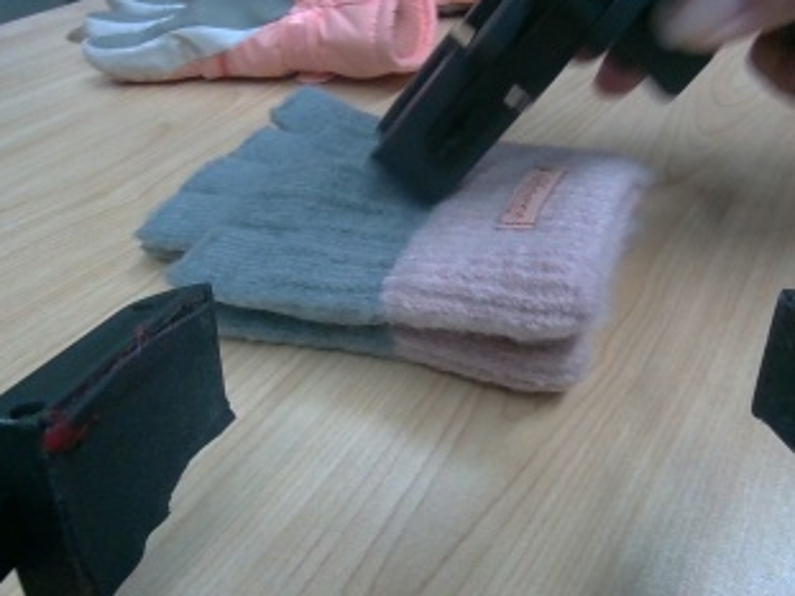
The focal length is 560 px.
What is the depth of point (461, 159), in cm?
15.4
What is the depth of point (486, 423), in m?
0.143
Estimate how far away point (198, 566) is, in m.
0.120
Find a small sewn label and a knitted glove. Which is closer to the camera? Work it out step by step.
Small sewn label: at (530, 198), depth: about 15.5 cm
Knitted glove: at (262, 29), depth: about 28.3 cm
Comparison: 15.5 < 28.3
Closer to the camera: small sewn label
